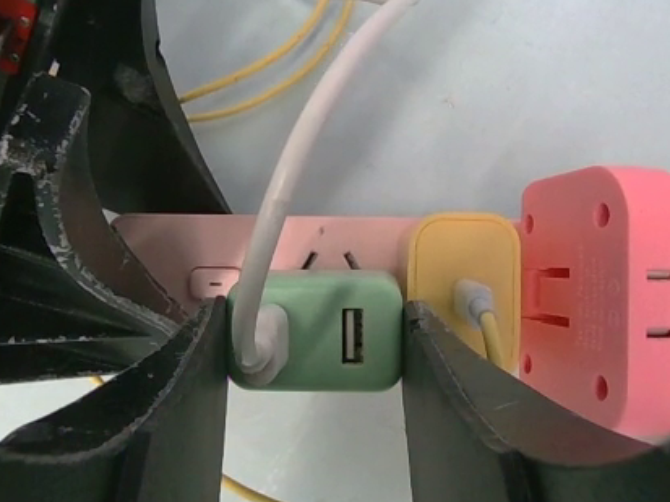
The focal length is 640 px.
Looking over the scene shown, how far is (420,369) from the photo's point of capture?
11.6cm

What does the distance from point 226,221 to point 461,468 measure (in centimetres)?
13.8

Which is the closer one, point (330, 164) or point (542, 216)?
point (542, 216)

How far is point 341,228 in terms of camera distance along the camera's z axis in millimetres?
199

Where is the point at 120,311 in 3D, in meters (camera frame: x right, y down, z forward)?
(-0.058, 0.016, 0.169)

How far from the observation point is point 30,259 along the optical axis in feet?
0.493

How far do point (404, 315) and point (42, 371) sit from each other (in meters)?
0.106

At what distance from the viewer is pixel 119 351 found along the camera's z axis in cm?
18.4

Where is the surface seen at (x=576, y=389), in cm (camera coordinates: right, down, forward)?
(5.9, 3.4, 15.6)

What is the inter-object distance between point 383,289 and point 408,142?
120 millimetres

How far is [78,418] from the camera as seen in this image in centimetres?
8.1

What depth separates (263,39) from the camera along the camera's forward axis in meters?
0.265

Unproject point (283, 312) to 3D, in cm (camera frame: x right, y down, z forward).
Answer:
(-1.2, 1.3, 13.9)

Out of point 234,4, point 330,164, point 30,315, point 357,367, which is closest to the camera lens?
point 357,367

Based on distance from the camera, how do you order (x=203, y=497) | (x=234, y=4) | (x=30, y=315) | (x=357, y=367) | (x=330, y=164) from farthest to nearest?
1. (x=234, y=4)
2. (x=330, y=164)
3. (x=30, y=315)
4. (x=357, y=367)
5. (x=203, y=497)

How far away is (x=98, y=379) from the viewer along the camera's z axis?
9.49 inches

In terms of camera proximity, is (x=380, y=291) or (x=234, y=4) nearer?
(x=380, y=291)

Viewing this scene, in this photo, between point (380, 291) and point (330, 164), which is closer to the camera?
point (380, 291)

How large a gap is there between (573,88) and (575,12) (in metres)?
0.033

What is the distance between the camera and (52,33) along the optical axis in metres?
0.135

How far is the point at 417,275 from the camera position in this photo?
6.48 inches

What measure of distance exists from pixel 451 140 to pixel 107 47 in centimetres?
13.1
